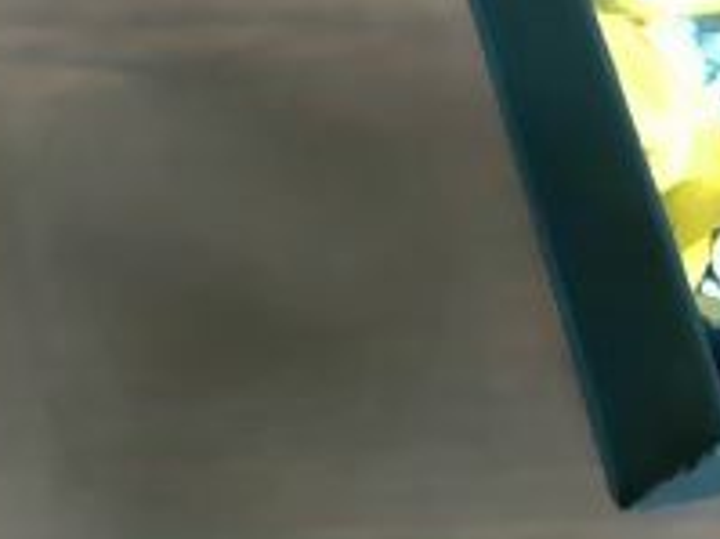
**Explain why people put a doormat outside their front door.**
It lets people wipe dirt and moisture off their shoes before going inside.

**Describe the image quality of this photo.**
The photo is soft and blurry, with little detail on the brownish-grey surface and an overly bright patch at the upper right.

**Not the pixel distance, the real one: how far is the surface at <269, 150> from the container located at <562, 186>?**
approx 9.3cm

**Check: the surface at <204, 215> nearer than 20cm to camera? (Y/N)**
N.

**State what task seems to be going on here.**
The task isn't clear, but the camera may be moving near a dark-edged, box-like object with yellow items in it.

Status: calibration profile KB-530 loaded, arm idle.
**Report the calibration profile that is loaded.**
KB-530

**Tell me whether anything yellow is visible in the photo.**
Yes, at the right edge.

**Taking depth into account, what's the distance between the surface at <204, 215> and the surface at <432, 493>?**
11.1cm

**Tell me the distance from the viewpoint to the container located at <562, 186>.**
Looks like 35.0cm.

